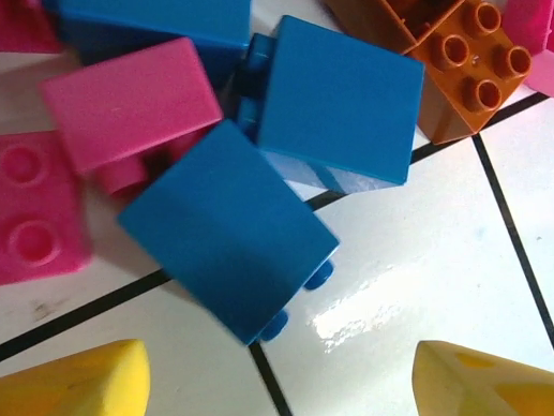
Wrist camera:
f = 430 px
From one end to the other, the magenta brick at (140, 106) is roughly 3 centimeters.
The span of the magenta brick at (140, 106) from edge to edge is 2 centimeters.
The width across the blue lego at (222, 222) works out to 4 centimeters.
